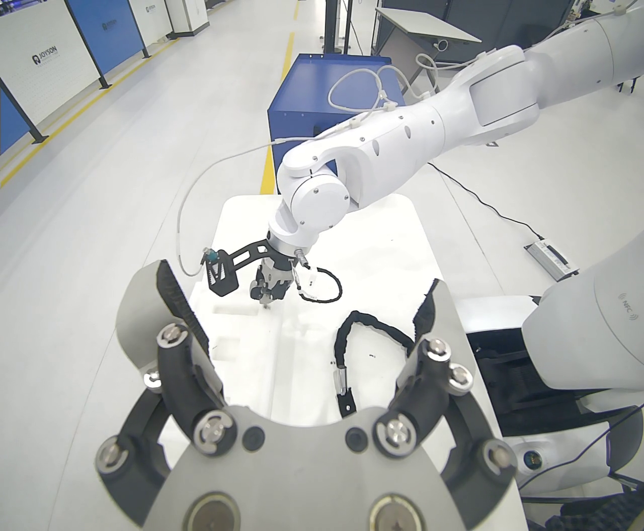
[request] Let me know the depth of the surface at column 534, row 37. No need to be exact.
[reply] Roughly 287 centimetres.
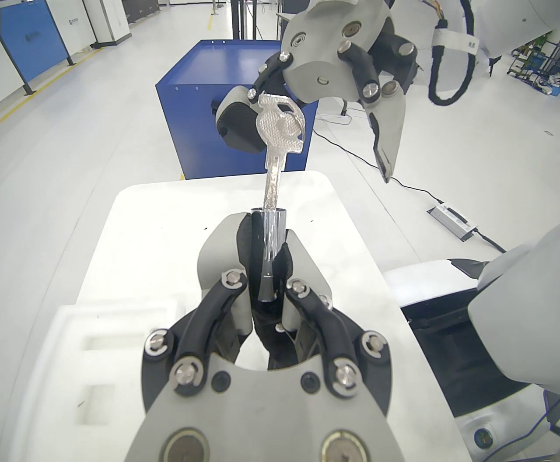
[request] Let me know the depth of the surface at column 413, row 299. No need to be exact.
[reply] Roughly 66 centimetres.
